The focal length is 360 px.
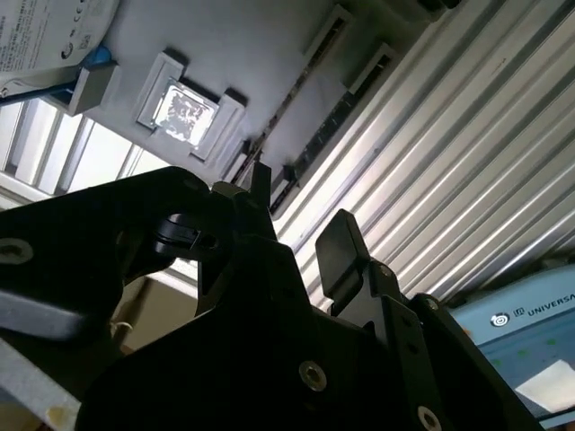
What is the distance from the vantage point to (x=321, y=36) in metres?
0.22

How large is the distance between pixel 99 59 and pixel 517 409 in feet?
0.89

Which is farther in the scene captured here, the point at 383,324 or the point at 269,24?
the point at 269,24

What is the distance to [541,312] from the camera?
32.1cm

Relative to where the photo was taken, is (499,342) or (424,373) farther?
(499,342)

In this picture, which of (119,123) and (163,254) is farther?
(119,123)

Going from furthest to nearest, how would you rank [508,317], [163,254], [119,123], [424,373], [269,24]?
1. [508,317]
2. [119,123]
3. [269,24]
4. [163,254]
5. [424,373]

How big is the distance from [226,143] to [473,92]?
18.6 cm

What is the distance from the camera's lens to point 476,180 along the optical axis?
29.3 centimetres

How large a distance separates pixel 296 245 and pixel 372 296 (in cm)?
22.2

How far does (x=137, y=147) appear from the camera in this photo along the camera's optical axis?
27.8 cm

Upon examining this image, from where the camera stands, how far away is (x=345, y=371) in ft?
0.24

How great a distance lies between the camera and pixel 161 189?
0.10 metres

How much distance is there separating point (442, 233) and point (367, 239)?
0.07 metres

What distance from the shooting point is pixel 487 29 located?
23.8 centimetres

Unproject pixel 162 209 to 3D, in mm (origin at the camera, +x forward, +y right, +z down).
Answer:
(92, -32, -1)

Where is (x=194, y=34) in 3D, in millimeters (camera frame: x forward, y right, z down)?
(232, -61, -119)

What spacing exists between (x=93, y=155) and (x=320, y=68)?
189mm

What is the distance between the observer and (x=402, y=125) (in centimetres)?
27.0

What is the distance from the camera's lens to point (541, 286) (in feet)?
1.02

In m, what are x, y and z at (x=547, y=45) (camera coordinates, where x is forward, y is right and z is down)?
(0.243, 0.180, -0.117)

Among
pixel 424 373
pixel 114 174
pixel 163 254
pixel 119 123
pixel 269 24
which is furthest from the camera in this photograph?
pixel 114 174

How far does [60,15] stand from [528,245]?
390 mm
